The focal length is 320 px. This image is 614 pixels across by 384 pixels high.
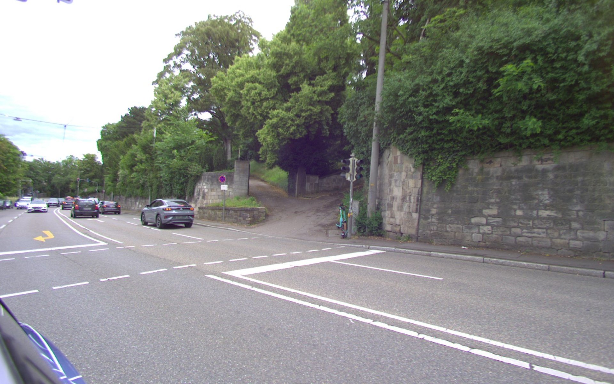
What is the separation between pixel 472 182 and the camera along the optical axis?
10388 mm

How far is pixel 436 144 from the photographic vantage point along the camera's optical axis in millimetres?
10872

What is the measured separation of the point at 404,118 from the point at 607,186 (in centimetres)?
572

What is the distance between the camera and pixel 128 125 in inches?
3108

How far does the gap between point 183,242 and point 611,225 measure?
12581mm

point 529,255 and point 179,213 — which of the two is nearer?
point 529,255

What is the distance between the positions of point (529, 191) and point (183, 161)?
24.2m

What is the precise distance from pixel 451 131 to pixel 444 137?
0.29 m

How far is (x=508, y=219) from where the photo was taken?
9.57 m

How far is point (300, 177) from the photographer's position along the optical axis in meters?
25.0

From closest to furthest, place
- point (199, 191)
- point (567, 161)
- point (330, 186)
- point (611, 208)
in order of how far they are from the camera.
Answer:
point (611, 208) < point (567, 161) < point (199, 191) < point (330, 186)

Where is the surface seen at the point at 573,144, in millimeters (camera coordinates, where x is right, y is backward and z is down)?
(7385, -8673, -1236)

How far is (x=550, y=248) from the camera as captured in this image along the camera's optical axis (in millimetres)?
8854

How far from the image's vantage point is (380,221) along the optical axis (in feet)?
42.3

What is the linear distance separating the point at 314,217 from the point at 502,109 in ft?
35.8

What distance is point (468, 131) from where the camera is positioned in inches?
404

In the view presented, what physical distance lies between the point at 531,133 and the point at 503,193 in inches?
72.1

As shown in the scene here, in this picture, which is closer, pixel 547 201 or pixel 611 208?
pixel 611 208

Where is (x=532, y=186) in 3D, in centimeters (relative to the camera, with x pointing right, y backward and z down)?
(669, -927, -14)

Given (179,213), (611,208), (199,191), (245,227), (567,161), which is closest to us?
(611,208)

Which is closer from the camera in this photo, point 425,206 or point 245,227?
point 425,206

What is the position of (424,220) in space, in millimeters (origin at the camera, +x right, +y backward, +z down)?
(4325, -11326, 1034)

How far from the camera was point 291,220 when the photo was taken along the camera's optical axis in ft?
59.4
